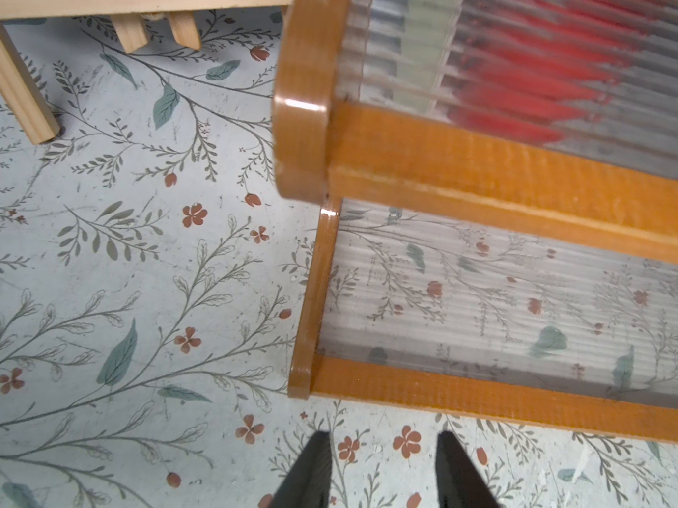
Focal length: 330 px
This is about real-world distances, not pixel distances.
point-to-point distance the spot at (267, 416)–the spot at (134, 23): 23.1 cm
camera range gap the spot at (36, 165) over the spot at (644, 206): 17.9 cm
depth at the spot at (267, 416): 20.0 cm
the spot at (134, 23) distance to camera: 21.4 cm
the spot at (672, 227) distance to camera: 7.0 cm
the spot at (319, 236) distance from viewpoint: 19.3 cm
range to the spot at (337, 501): 18.5 cm
